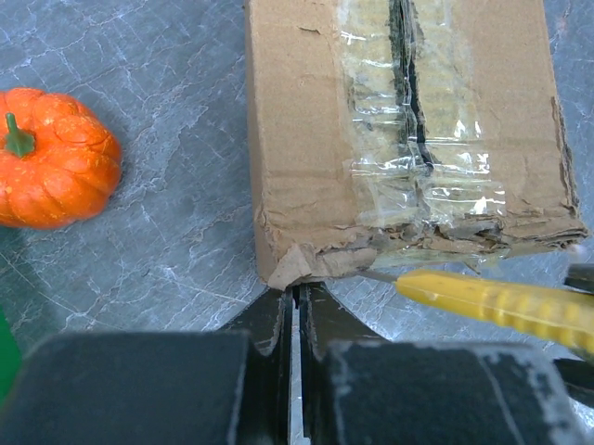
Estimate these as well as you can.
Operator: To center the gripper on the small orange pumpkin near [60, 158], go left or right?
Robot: Aligning the TCP with the small orange pumpkin near [60, 158] requires a shift to the left.
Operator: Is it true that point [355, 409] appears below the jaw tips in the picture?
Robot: Yes.
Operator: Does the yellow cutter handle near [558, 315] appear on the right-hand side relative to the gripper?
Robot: Yes.
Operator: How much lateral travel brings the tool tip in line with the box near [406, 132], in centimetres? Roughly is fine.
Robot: The side offset from the fingertips to the box near [406, 132] works out to 4 centimetres right.
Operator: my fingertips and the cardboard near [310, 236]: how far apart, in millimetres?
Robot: From the end effector fingertips to the cardboard near [310, 236] it is 35 millimetres.
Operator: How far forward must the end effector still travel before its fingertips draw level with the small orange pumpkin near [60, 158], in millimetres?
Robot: Along the tool axis, the small orange pumpkin near [60, 158] sits beyond the tool tip by 66 millimetres.
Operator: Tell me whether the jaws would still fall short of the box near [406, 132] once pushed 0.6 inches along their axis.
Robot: Yes.
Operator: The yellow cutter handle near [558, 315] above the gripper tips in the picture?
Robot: No.
